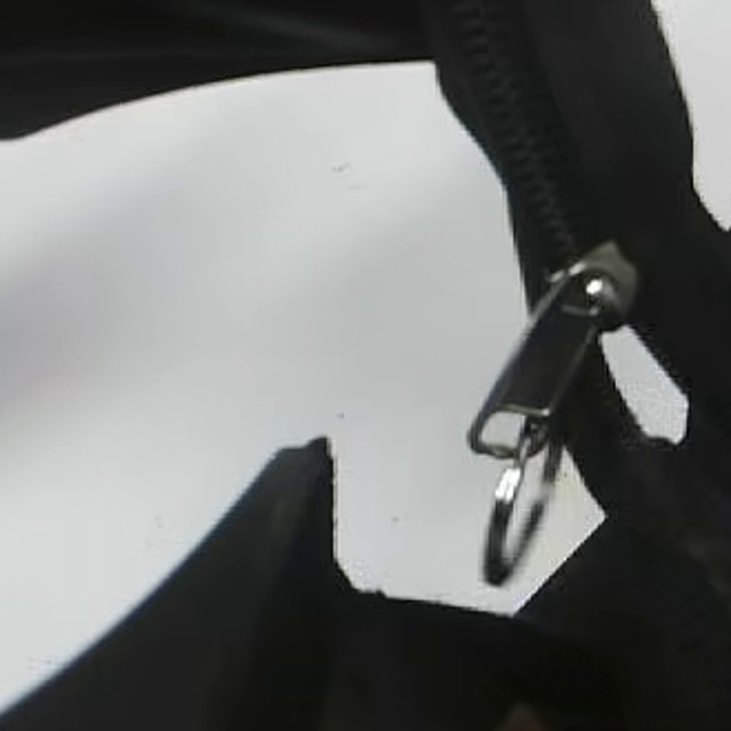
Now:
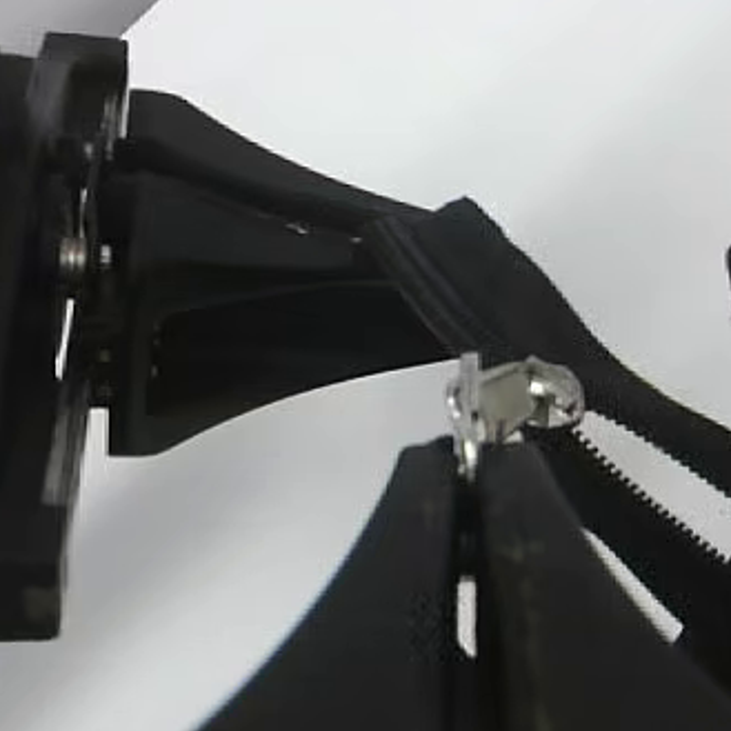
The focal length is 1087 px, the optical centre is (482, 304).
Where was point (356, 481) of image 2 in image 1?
[200, 369]
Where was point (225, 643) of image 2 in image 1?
[12, 523]
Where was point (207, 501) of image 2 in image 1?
[20, 361]
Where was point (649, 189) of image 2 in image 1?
hidden
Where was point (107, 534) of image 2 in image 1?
out of view
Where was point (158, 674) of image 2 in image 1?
out of view
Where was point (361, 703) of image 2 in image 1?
on the gripper
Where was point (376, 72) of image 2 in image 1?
out of view
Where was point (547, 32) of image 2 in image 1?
out of view
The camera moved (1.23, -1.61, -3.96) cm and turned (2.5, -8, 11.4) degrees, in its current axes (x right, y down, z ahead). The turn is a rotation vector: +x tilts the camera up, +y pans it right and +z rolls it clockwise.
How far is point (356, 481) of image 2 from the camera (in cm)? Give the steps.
Same point in image 1: (200, 369)
Lens distortion: small
Corrected for the turn = (200, 369) rotated by (-2.5, 8, -11.4) degrees = (378, 453)
Shift in y = 453 - 481 = -28 px
Pixels from centre = 453 - 304 = 149 px
Depth = (focal length * move down - pixels from centre * move ahead) / shift = (1087 * (-1.61) - 149 * (-3.96)) / (-28) = (-1750.07 - (-590.04)) / (-28) = -1160.03 / (-28) = 41.4 cm
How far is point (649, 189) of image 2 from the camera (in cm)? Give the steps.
Same point in image 1: hidden, so can't triangulate
Estimated depth ~ 42.3 cm
